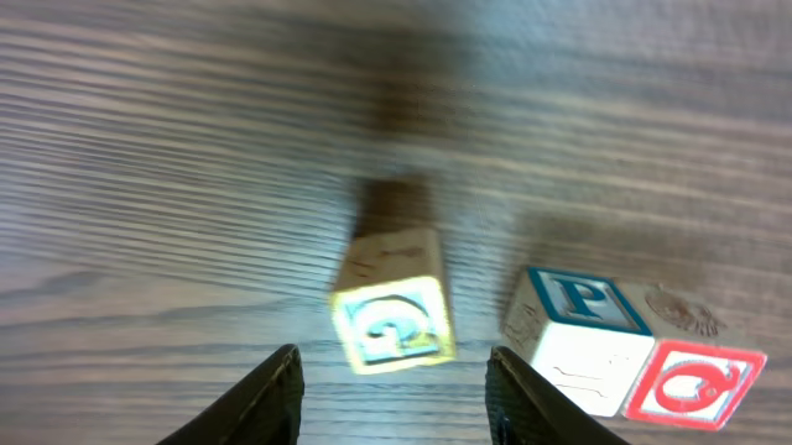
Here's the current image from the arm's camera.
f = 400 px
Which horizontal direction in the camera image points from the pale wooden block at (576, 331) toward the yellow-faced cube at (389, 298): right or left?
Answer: left
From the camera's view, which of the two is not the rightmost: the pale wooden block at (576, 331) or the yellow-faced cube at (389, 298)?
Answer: the yellow-faced cube
